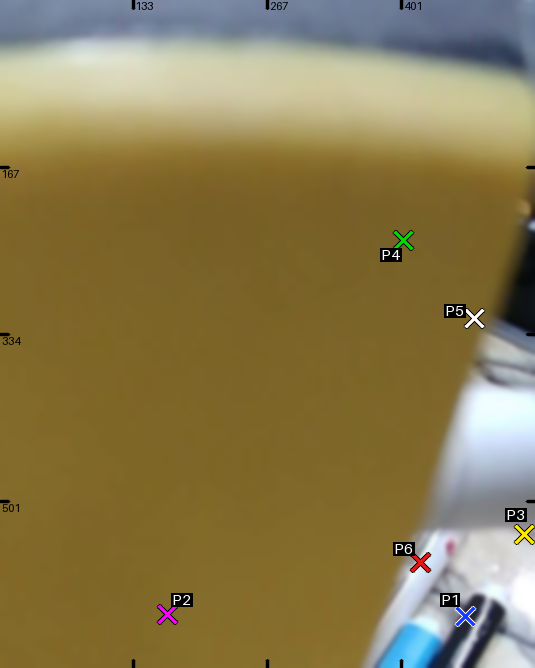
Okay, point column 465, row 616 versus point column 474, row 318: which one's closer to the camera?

point column 474, row 318

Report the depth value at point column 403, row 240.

3.2 centimetres

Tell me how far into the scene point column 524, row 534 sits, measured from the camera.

28.4 centimetres

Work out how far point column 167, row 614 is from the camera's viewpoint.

3.8 centimetres

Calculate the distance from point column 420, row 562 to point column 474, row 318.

25.8 centimetres

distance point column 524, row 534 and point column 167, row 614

27.7 centimetres

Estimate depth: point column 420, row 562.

27.2 centimetres

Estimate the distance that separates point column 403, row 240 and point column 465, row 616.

25.0 centimetres

